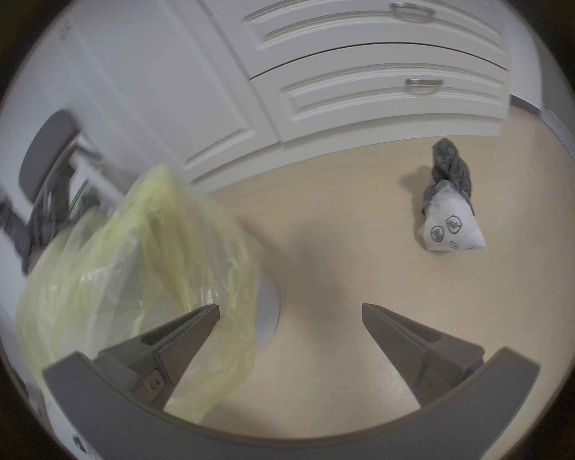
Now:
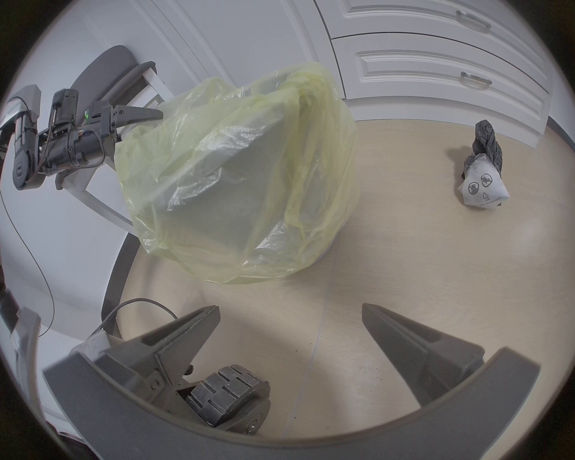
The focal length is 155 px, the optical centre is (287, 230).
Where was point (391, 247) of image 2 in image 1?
[340, 328]
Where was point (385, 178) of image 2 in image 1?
[330, 236]
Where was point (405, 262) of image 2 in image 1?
[358, 344]
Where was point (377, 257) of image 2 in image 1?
[326, 342]
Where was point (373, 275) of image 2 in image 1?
[323, 362]
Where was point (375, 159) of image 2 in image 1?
[318, 212]
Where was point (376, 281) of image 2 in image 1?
[326, 369]
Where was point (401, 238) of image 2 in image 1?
[351, 315]
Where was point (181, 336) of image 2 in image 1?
on the gripper
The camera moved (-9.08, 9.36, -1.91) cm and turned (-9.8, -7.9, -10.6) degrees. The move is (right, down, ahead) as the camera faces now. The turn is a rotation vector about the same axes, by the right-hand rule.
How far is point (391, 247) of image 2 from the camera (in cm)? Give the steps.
Match in image 1: (340, 328)
Lens distortion: too large to triangulate
Depth ≈ 22.8 cm
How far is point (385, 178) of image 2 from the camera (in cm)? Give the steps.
Match in image 1: (330, 236)
Lens distortion: too large to triangulate
Depth ≈ 29.2 cm
